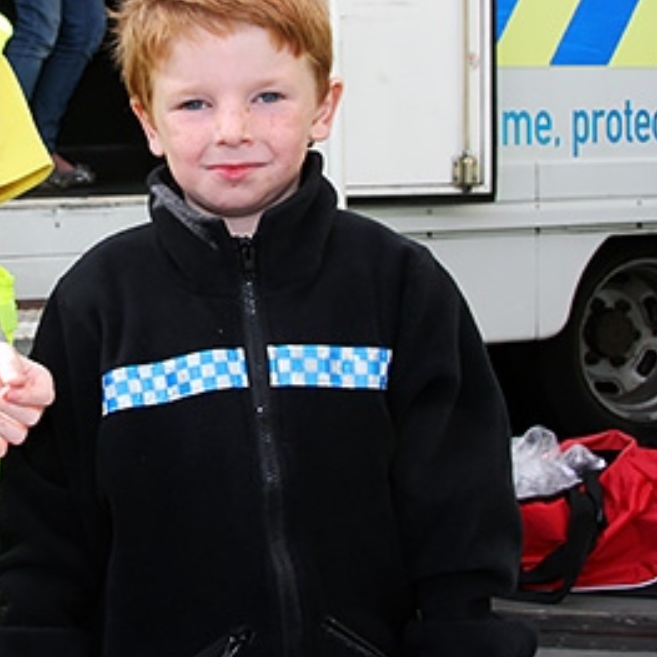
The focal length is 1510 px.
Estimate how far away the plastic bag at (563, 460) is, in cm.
390.6
